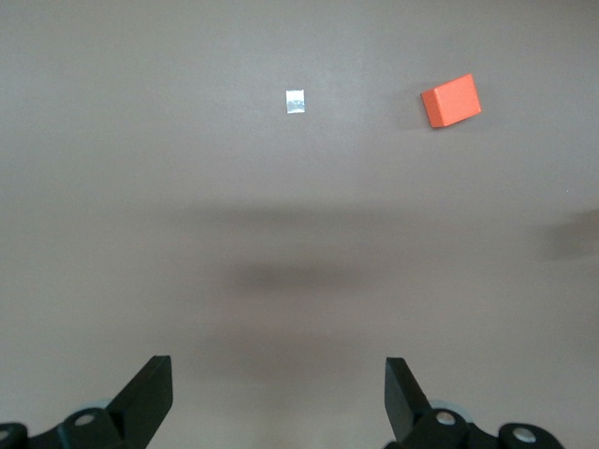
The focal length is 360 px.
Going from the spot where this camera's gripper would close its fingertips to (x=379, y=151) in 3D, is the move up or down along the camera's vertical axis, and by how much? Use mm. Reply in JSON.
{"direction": "up", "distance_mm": 171}

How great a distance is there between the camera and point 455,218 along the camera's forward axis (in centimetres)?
52.9

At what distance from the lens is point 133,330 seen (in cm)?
57.0

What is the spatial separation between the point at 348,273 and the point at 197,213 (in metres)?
0.240

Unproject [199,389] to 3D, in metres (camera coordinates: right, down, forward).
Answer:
(-0.169, 0.266, 0.594)

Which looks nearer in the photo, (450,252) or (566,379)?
(450,252)

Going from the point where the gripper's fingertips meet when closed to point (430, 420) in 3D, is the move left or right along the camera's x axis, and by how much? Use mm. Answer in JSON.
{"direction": "right", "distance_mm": 47}

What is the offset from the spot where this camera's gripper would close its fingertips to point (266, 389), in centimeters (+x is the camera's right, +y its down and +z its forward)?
(-4.9, 20.3, 43.0)

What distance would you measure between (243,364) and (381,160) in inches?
15.10

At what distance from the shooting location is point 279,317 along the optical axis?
565 millimetres

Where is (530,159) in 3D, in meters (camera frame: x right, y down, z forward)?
(0.323, -0.098, 0.510)

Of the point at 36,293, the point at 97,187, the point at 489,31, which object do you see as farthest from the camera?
the point at 36,293

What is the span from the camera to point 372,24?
471mm

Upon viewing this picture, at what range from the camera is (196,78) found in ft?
1.593

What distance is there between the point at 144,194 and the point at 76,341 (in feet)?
0.894

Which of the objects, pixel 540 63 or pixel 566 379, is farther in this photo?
pixel 566 379

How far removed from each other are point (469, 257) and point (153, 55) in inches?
20.89

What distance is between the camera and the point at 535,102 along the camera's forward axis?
492mm

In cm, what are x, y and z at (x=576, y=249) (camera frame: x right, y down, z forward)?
(41.1, 3.1, 54.0)

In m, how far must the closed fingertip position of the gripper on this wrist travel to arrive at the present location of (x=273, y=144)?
0.387

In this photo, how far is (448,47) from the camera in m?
0.477

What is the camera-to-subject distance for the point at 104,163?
511mm

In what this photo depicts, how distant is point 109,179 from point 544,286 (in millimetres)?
670

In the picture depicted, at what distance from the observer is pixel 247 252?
541 mm

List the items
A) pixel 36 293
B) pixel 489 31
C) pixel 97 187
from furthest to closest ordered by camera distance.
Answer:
pixel 36 293 → pixel 97 187 → pixel 489 31

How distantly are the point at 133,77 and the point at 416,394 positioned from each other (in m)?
0.522

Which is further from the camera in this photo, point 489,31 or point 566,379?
point 566,379
